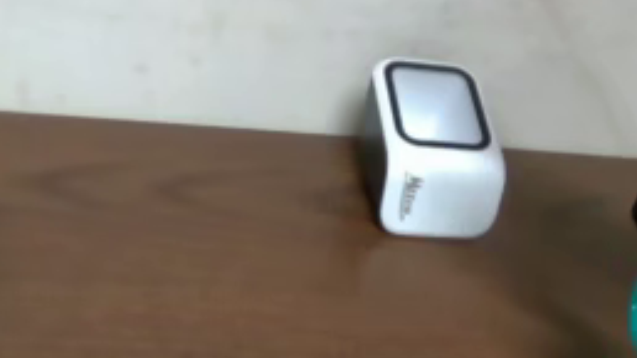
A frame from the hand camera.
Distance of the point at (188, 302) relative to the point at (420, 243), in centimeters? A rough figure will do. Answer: 18 cm
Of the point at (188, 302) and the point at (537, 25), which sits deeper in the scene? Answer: The point at (537, 25)
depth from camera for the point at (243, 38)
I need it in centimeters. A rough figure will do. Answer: 63 cm
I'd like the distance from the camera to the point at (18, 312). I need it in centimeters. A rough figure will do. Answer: 44 cm
